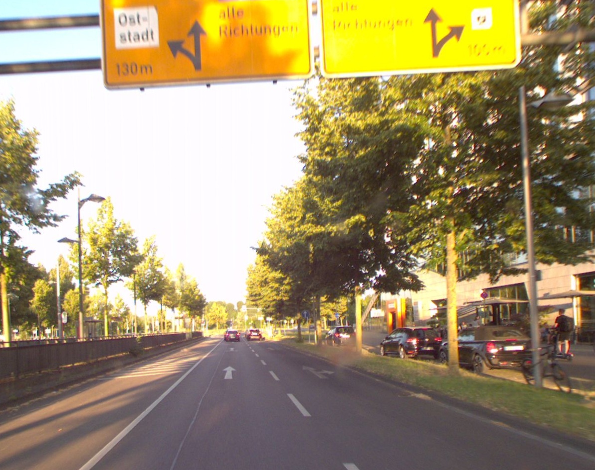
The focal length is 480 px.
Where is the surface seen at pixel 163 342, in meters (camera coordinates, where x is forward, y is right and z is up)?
(34.98, -10.27, -7.97)

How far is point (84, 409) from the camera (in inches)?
353

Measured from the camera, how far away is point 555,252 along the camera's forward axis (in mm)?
13390

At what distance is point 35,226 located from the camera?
11702 millimetres

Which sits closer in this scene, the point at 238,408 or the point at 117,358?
the point at 238,408

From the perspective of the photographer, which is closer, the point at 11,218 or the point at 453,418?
the point at 453,418

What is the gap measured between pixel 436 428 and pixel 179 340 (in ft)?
132

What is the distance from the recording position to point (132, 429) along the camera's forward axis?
6.96m

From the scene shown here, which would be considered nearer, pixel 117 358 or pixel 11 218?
pixel 11 218

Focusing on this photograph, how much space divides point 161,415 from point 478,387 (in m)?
6.78

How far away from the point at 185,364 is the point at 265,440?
15479 mm

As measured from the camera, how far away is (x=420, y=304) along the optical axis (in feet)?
159

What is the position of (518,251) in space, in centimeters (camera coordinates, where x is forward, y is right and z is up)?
(1278, 521, -50)

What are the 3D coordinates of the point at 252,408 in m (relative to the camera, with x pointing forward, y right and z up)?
(9.09, -0.90, -3.36)

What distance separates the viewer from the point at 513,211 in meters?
14.1

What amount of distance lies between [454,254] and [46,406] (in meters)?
10.9

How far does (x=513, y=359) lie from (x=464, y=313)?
2772cm

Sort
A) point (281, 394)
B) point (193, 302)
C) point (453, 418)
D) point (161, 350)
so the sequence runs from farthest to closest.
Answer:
point (193, 302), point (161, 350), point (281, 394), point (453, 418)

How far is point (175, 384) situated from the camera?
13.3m

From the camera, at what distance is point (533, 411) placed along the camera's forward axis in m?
7.95

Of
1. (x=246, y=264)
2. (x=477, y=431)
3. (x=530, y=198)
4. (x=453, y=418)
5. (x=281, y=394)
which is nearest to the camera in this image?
(x=477, y=431)

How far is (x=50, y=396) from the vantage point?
35.1 ft

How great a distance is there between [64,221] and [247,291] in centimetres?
4876
